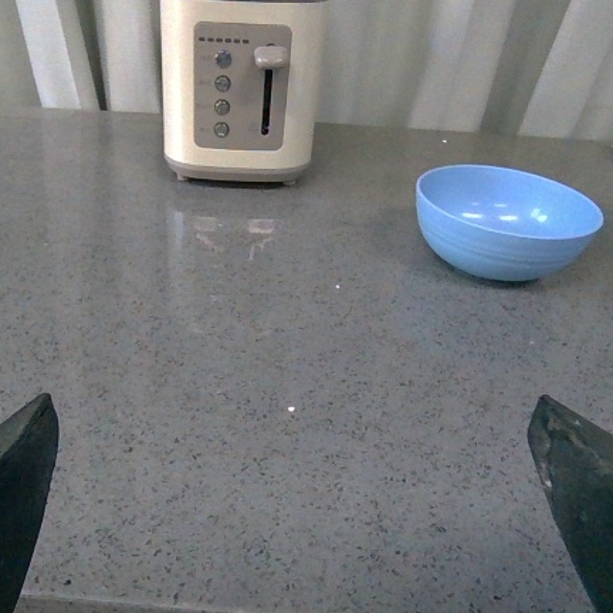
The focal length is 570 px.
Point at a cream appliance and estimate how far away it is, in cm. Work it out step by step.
Position in the image: (243, 29)
Endpoints: (163, 72), (319, 76)
Apparent span = √((319 − 163)² + (76 − 72)²) = 156 px
Actual span ≈ 14.2 cm
Depth = focal length × actual span ÷ apparent span = 570 × 14.2 ÷ 156 = 51.9 cm
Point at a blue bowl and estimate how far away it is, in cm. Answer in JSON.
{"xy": [480, 237], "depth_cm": 38.6}
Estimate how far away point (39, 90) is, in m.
0.81
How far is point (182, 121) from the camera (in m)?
0.53
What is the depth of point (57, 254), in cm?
44.5
